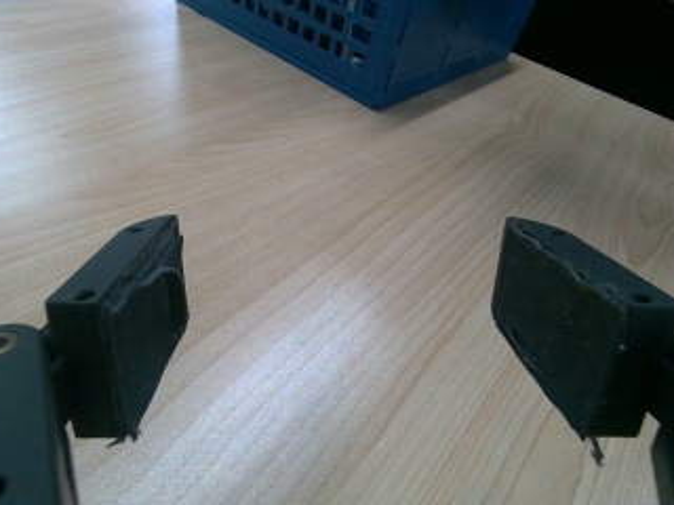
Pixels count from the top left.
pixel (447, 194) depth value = 29 cm
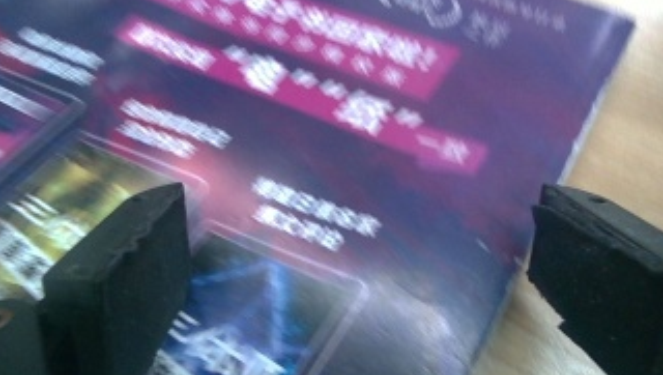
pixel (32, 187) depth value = 11 cm
